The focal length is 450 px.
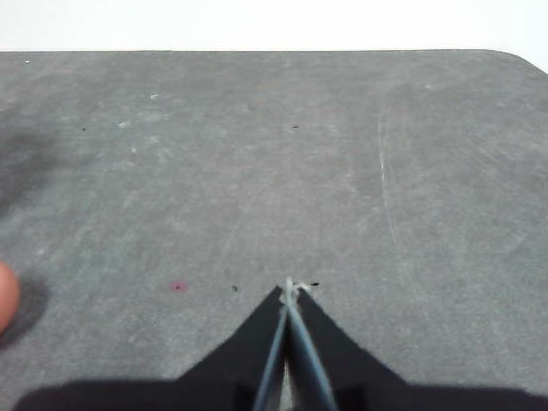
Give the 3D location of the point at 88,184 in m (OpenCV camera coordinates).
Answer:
(-0.159, -0.018, 0.394)

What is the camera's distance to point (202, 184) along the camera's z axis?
39.4cm

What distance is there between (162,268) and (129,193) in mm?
104

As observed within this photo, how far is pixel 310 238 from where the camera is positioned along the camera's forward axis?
0.33 metres

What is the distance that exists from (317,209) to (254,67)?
359 mm

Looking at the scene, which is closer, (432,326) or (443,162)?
(432,326)

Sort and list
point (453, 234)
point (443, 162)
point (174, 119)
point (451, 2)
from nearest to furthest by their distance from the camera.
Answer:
point (453, 234)
point (443, 162)
point (174, 119)
point (451, 2)

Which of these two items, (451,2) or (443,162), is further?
(451,2)

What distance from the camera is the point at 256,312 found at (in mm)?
109

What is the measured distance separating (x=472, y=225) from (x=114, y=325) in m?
0.26

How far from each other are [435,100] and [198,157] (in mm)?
308

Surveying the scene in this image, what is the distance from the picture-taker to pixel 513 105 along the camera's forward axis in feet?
1.76

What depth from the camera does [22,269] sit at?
307 mm

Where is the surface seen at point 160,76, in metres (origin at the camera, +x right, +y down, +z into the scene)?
(-0.152, -0.174, 0.615)

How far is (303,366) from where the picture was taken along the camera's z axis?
10.0 centimetres

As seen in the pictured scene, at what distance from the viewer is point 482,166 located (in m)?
0.42

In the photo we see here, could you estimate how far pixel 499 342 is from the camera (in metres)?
0.25

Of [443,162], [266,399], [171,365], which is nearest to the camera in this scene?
[266,399]

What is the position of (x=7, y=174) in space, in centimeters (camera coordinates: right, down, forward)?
(-23.3, -2.8, 40.7)

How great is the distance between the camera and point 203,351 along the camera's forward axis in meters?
0.25

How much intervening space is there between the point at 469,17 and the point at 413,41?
3.44 inches

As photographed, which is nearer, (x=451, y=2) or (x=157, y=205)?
(x=157, y=205)

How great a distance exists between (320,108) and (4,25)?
1.622ft
